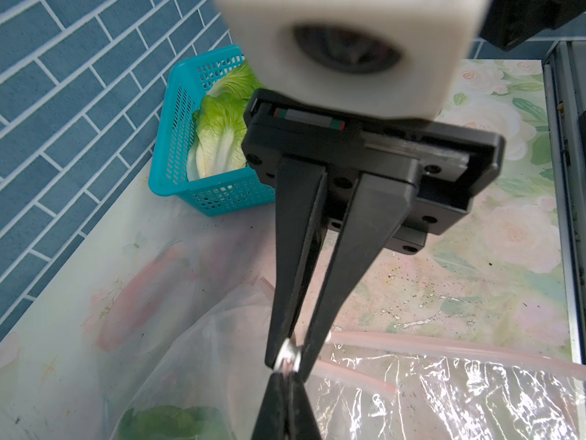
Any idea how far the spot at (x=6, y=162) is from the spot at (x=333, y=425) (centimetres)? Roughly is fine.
52 cm.
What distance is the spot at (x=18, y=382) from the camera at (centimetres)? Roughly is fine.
31 cm.
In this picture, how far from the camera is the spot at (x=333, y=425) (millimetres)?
244 mm.
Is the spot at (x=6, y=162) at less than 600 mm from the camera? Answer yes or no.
Yes.
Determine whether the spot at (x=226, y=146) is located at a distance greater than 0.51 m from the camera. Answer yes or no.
No.
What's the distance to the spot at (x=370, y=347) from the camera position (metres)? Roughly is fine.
0.28 m.
